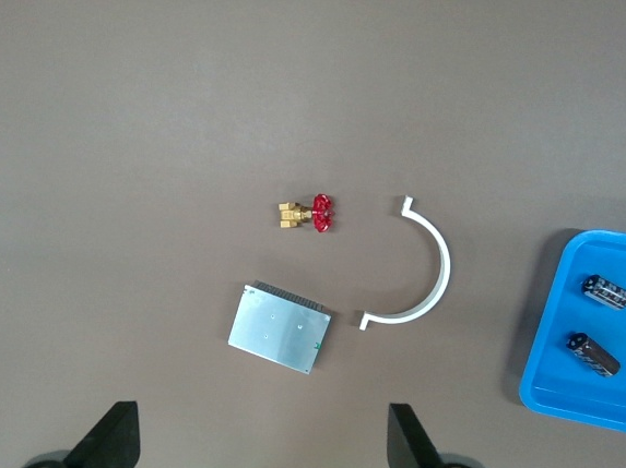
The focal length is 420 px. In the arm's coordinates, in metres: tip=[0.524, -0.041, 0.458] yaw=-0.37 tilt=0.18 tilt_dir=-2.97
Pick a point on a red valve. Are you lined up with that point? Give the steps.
Red valve: at (323, 213)
Where the gripper would land: (332, 251)
Gap right in the image ≈ -0.009 m
Gap up in the image ≈ 0.059 m
Image right, in the arm's axes = (cos(yaw), sin(yaw)) = (cos(-0.37), sin(-0.37)) = (0.932, -0.362)
Image up, in the arm's axes = (-sin(yaw), cos(yaw)) = (0.362, 0.932)
Move = gap right * image right + gap up * image up = -0.009 * (0.932, -0.362) + 0.059 * (0.362, 0.932) = (0.013, 0.058) m
Target = tip + move = (0.524, -0.041) + (0.013, 0.058) = (0.537, 0.017) m
Length of the move = sqrt(0.013^2 + 0.058^2) = 0.059 m
Lined up (within 0.02 m)? 0.059 >= 0.02, so no
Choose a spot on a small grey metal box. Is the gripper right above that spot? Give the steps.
Small grey metal box: at (280, 326)
Where the gripper would land: (332, 251)
Gap right in the image ≈ -0.072 m
Gap up in the image ≈ -0.104 m
Image right, in the arm's axes = (cos(yaw), sin(yaw)) = (cos(-0.37), sin(-0.37)) = (0.932, -0.362)
Image up, in the arm's axes = (-sin(yaw), cos(yaw)) = (0.362, 0.932)
Move = gap right * image right + gap up * image up = -0.072 * (0.932, -0.362) + (-0.104) * (0.362, 0.932) = (-0.105, -0.071) m
Target = tip + move = (0.524, -0.041) + (-0.105, -0.071) = (0.419, -0.112) m
Length of the move = sqrt((-0.105)^2 + (-0.071)^2) = 0.127 m
Lined up (within 0.02 m)? 0.127 >= 0.02, so no
